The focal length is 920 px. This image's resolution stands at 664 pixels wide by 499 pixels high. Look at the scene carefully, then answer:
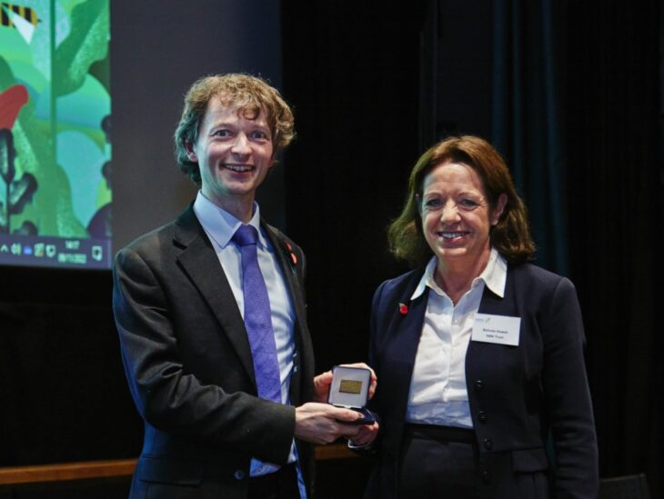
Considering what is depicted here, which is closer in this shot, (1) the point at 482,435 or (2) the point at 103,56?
(1) the point at 482,435

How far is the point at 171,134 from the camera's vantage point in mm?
4215

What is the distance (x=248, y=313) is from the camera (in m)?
2.35

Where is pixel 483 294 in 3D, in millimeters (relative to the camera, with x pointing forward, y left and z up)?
(2600, -428, -126)

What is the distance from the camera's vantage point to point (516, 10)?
456cm

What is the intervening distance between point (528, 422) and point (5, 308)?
231cm

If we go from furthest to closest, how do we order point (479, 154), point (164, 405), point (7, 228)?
point (7, 228), point (479, 154), point (164, 405)

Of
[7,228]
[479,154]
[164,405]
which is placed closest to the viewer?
[164,405]

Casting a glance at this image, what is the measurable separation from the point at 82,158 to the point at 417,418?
210 centimetres

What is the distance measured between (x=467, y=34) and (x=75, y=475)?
2.89 m

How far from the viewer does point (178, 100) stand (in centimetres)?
425

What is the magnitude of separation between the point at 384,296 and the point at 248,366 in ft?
2.19

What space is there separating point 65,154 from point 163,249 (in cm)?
174

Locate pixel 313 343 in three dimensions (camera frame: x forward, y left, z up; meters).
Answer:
(4.37, 0.09, -0.45)

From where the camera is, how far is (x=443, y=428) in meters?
2.48

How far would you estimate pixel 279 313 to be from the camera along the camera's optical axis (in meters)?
2.44

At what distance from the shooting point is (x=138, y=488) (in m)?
2.25

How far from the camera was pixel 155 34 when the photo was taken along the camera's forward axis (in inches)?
167

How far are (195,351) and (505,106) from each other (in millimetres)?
2768

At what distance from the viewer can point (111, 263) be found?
398 centimetres

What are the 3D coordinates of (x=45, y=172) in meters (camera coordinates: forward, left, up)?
(3.83, 1.20, 0.32)

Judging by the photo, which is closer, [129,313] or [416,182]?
[129,313]

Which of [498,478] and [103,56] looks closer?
[498,478]
